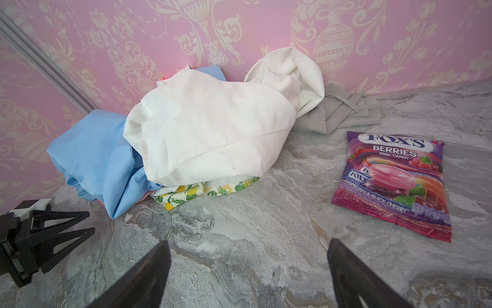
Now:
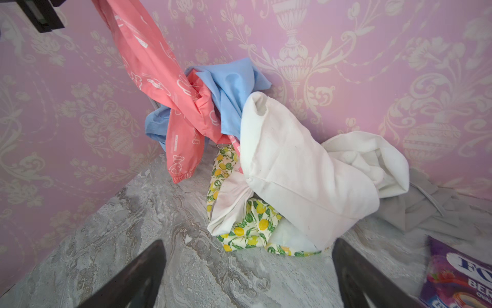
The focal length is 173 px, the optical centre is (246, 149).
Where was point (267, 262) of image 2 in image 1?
[211, 205]
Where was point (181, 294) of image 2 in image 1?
[122, 269]
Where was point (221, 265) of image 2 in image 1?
[164, 225]
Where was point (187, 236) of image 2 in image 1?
[127, 215]
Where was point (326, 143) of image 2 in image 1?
[246, 76]
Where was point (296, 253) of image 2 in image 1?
[236, 187]
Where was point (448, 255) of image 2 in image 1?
[359, 136]
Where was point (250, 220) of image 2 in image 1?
hidden
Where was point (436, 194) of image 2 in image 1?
[350, 98]
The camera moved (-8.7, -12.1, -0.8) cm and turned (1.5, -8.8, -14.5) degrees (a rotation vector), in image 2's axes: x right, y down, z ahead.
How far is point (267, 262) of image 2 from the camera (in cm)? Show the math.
Same point in image 1: (211, 205)
Lens distortion: small, but non-square pixels can throw off triangulation
Estimated depth ≈ 35.9 cm
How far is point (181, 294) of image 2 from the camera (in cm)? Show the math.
Same point in image 1: (122, 269)
Lens distortion: small, but non-square pixels can throw off triangulation
Estimated depth ≈ 35.2 cm
